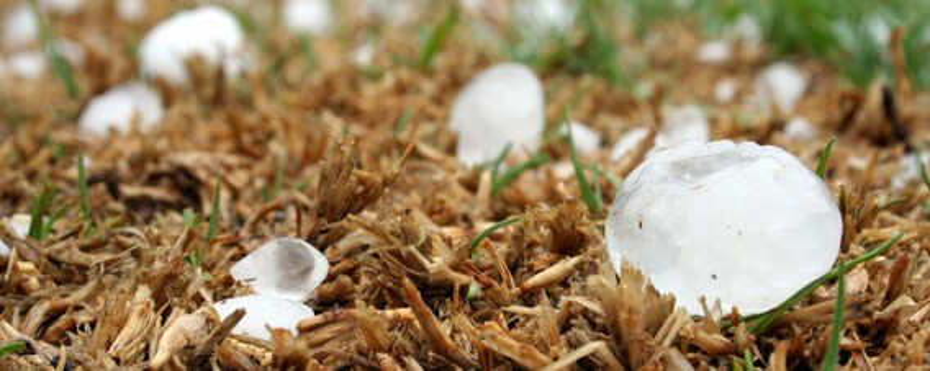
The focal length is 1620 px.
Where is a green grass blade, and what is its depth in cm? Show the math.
Location: (804, 291)
Edges: (750, 329), (902, 232)
Size in the image = √((902 − 750)² + (329 − 232)²) = 180 px
Real size ≈ 2.3 cm
Distance from the camera = focal length × real size / size in the image = 1620 × 2.3 / 180 = 20.7 cm
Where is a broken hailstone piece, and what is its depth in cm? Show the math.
Location: (726, 224)
Edges: (608, 218), (842, 231)
Size in the image = √((842 − 608)² + (231 − 218)²) = 234 px
Real size ≈ 3.0 cm
Distance from the camera = focal length × real size / size in the image = 1620 × 3.0 / 234 = 20.8 cm
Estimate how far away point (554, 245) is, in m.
0.235
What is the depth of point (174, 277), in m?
0.231
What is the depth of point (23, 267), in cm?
24.6
